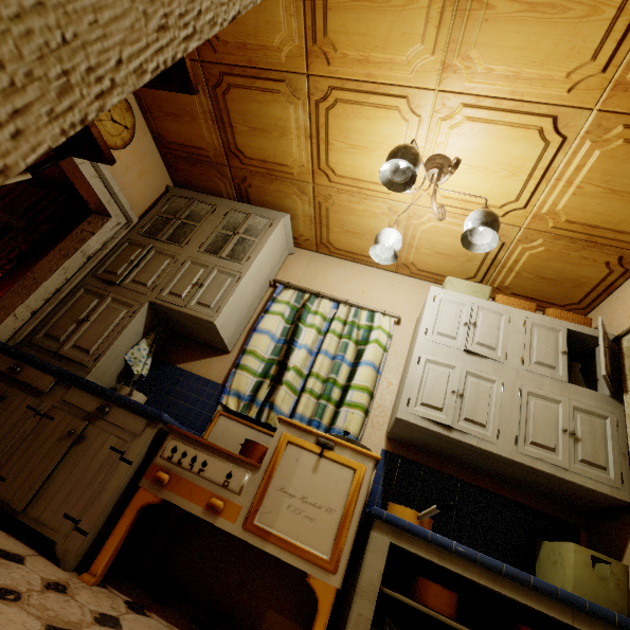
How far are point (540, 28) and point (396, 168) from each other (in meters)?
0.89

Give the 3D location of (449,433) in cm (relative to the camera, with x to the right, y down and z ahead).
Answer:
(82, 72, 209)

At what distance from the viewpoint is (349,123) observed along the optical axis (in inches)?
93.2

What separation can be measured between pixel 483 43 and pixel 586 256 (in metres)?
1.67

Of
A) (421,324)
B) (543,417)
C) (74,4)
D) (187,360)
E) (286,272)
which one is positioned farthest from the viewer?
(286,272)

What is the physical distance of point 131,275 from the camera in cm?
285

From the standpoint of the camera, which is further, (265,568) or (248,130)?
(248,130)

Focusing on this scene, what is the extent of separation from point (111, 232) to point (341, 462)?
2.79m

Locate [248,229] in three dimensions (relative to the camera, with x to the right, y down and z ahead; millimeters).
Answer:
(-618, -793, 3106)

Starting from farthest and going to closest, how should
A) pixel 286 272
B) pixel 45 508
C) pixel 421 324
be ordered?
pixel 286 272, pixel 421 324, pixel 45 508

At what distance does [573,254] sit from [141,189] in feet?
12.3

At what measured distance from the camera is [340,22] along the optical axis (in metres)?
1.92

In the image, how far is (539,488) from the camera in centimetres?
220

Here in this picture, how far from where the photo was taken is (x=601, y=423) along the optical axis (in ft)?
6.83

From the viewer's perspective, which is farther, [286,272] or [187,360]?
[286,272]

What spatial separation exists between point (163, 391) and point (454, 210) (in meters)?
2.73

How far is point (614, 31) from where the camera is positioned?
1.57m

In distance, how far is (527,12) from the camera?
1621 millimetres

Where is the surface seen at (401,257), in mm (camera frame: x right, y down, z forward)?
(819, -544, 3211)

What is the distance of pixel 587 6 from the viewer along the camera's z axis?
5.05 feet

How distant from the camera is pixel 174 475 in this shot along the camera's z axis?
187 cm

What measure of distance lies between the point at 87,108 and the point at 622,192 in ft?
9.13
